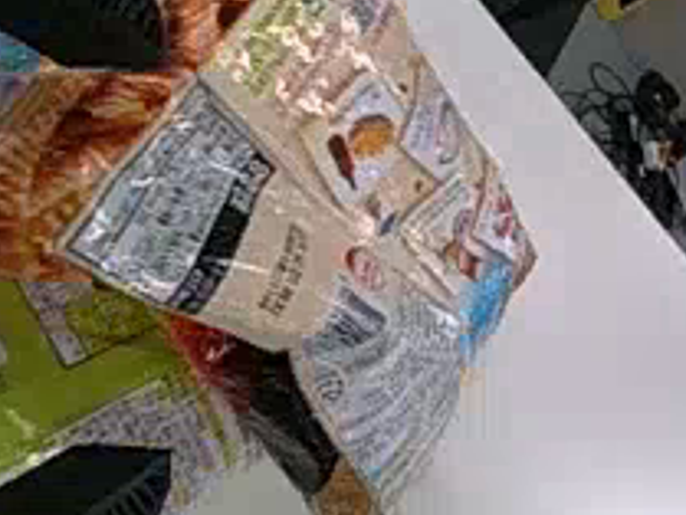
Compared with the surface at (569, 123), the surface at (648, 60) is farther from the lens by 62 inches.
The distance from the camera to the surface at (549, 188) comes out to 21 inches.
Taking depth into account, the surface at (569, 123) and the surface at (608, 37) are 70 inches apart.
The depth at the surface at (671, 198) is 80 inches.
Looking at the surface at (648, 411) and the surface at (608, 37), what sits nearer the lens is the surface at (648, 411).
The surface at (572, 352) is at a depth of 20 inches.
